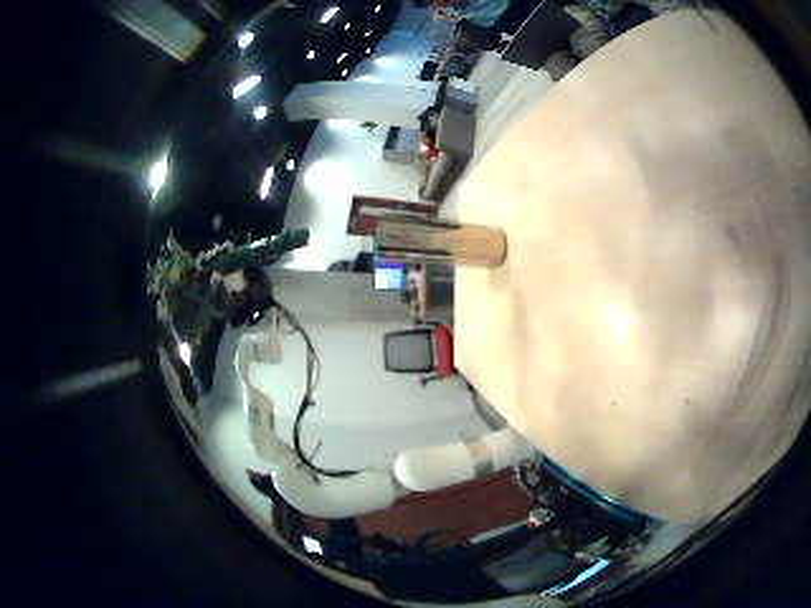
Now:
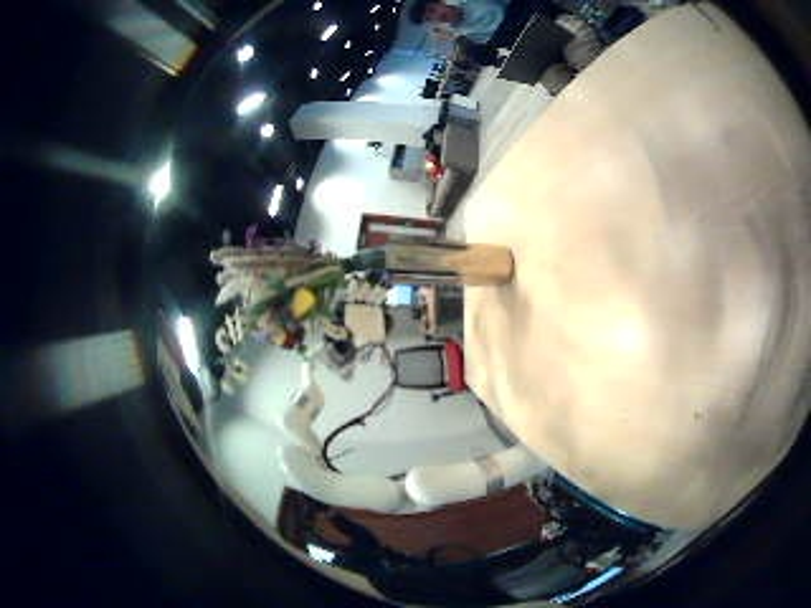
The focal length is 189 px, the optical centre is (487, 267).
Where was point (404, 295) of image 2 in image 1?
[394, 278]
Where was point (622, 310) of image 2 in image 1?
[614, 295]
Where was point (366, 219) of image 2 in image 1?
[357, 201]
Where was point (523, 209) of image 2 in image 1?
[519, 192]
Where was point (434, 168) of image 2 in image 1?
[429, 150]
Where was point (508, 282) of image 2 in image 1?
[500, 264]
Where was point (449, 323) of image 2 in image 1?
[439, 307]
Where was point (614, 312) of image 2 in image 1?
[606, 297]
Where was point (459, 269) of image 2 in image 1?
[452, 248]
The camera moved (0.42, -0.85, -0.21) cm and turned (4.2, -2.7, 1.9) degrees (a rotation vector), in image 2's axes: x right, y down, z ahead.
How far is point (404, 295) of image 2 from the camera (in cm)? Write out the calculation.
Match in image 1: (394, 278)
Lens distortion: small
With the camera's turn undone = (394, 278) rotated by (-4.2, 2.7, -1.9) degrees = (405, 294)
Shift in x = 405 - 404 = 1 px, too small to triangulate
Depth by eye ≈ 202.2 cm
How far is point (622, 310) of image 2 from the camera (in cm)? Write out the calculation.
Match in image 1: (614, 295)
Lens distortion: too large to triangulate
Depth by eye ≈ 20.7 cm
